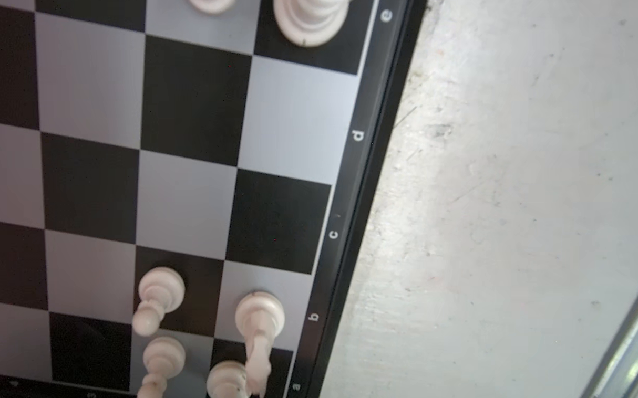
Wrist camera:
The distance from the camera to the surface at <21, 253> is 11 centimeters.
The depth at the surface at <112, 147> is 11 centimeters.
The camera's distance to the surface at <86, 252> comes out to 11 centimeters.
distance from the surface at <414, 395> to the surface at <489, 383> is roughly 3 centimeters
